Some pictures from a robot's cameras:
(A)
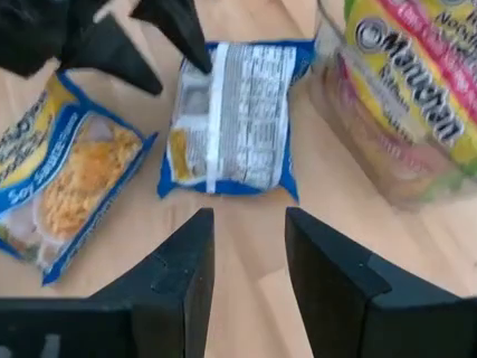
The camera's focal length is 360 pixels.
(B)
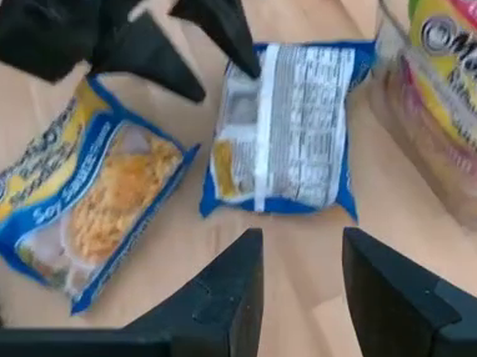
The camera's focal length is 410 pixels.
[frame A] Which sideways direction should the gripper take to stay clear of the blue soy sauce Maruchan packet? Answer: right
